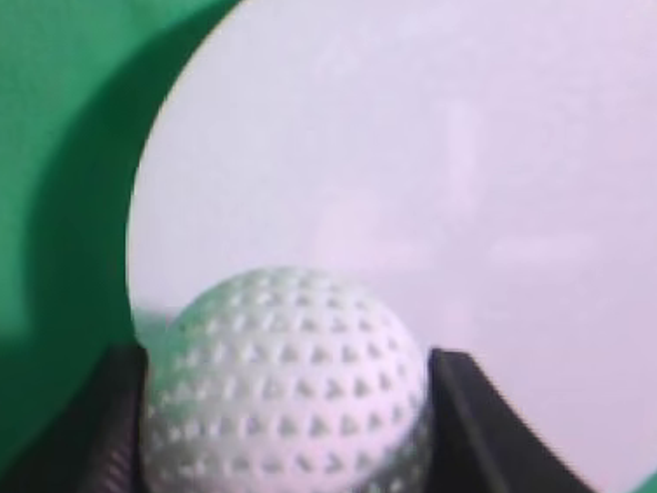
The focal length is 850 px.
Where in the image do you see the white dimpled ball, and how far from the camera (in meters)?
(288, 417), 0.100 meters

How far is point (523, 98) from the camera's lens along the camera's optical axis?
159mm

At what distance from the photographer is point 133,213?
151 millimetres

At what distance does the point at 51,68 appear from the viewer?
16.1 centimetres

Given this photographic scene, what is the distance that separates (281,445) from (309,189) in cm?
6.7

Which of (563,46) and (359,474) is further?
(563,46)

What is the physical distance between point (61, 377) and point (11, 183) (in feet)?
0.130

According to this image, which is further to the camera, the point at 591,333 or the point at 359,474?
the point at 591,333

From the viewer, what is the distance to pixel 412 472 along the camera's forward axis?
10.6cm

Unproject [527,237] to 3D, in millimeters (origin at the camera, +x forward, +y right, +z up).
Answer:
(164, 37, 2)

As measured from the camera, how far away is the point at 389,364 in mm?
107

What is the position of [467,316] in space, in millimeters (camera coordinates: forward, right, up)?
(166, 26, -13)

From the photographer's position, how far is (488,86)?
0.158 m

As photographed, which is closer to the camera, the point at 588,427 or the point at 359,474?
the point at 359,474

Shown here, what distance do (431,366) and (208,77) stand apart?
0.216ft

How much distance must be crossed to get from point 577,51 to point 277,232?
0.210ft

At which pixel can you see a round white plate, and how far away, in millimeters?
[502, 154], 161 millimeters

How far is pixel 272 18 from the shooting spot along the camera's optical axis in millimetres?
148

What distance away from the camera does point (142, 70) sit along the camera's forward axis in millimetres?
162
